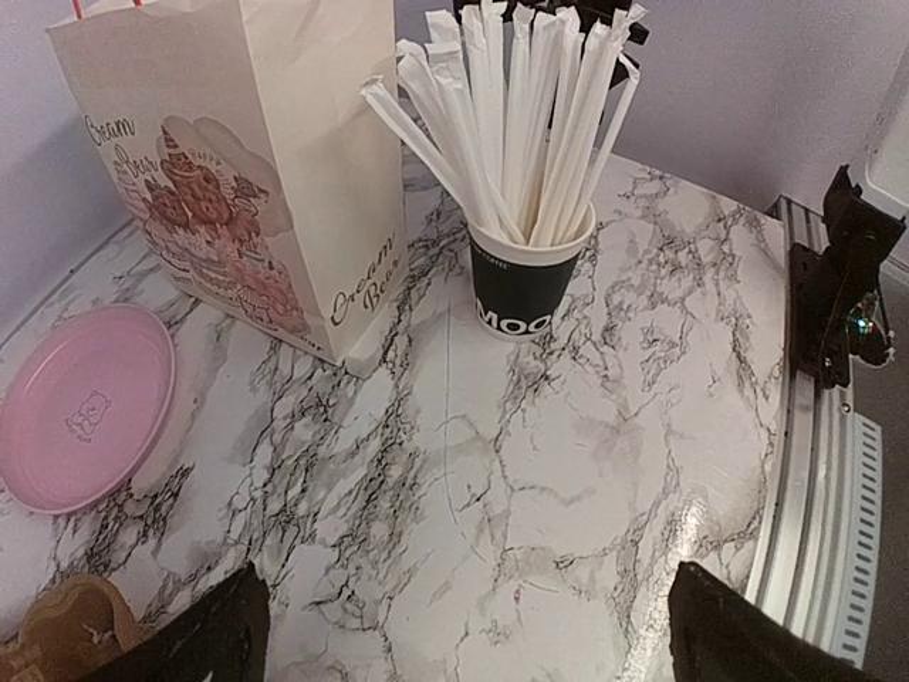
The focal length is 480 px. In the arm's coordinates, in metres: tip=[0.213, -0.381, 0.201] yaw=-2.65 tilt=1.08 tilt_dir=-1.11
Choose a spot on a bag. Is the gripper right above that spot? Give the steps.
Bag: pixel (253, 166)
Going straight down, the gripper lands at: (454, 640)
Error right in the image ≈ -0.107 m
Error up in the image ≈ 0.196 m
Image right, in the arm's axes = (cos(yaw), sin(yaw)) = (cos(-2.65), sin(-2.65)) = (-0.882, -0.472)
Image up, in the arm's axes = (-sin(yaw), cos(yaw)) = (0.472, -0.882)
Move = error right × image right + error up × image up = -0.107 × (-0.882, -0.472) + 0.196 × (0.472, -0.882) = (0.187, -0.122) m
Goal = tip + move = (0.213, -0.381) + (0.187, -0.122) = (0.400, -0.503) m
Distance to move = √(0.187² + (-0.122)²) = 0.223 m
Lined up (within 0.02 m)? 0.223 ≥ 0.02, so no
